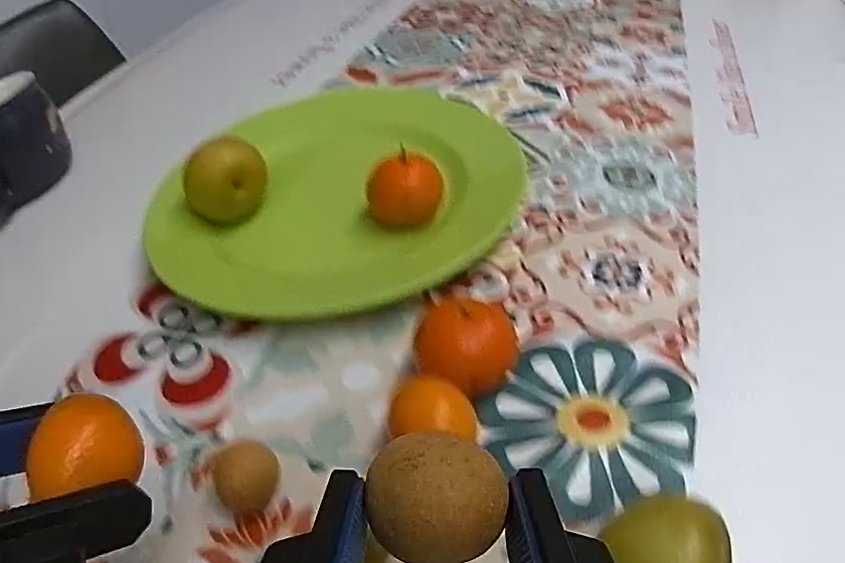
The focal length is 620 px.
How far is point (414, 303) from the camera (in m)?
0.29
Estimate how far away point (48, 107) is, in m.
0.39
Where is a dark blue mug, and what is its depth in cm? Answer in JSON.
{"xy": [10, 126], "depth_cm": 36.0}
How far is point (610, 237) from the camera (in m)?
0.32
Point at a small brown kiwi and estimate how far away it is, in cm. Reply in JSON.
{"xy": [435, 493], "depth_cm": 10.3}
